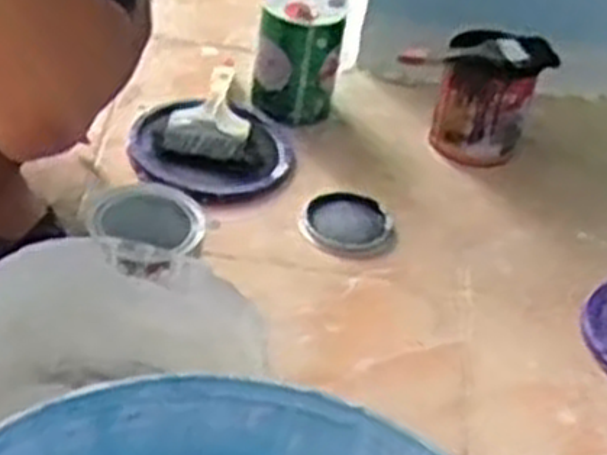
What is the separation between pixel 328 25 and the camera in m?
1.302

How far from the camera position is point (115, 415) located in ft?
1.782

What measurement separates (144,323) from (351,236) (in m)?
0.344

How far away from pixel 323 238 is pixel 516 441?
0.290 m

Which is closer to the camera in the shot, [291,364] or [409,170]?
[291,364]

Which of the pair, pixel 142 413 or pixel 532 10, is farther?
pixel 532 10

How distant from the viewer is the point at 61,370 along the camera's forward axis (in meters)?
0.955

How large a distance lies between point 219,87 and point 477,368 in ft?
1.636

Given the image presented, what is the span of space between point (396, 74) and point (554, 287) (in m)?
0.384

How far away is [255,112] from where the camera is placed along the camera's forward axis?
135.9 centimetres

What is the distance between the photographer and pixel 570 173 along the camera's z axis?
1.368 metres

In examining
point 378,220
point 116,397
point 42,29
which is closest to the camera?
point 116,397

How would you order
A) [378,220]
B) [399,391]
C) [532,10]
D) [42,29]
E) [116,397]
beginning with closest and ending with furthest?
1. [116,397]
2. [42,29]
3. [399,391]
4. [378,220]
5. [532,10]

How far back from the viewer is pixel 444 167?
1.323m

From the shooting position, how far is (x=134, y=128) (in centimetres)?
128.8

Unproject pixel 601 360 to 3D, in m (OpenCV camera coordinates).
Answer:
(0.287, 0.128, 1.129)

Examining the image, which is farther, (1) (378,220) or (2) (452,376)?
(1) (378,220)

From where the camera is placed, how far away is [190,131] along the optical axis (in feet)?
4.191

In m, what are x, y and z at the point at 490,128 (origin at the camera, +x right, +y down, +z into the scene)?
(0.209, -0.111, 1.316)

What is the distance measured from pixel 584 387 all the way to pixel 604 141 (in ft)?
1.500

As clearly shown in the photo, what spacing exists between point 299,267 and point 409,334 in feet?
0.432

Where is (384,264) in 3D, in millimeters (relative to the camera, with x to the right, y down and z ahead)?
(83, 38, 1189)

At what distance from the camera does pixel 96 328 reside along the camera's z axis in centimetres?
93.6
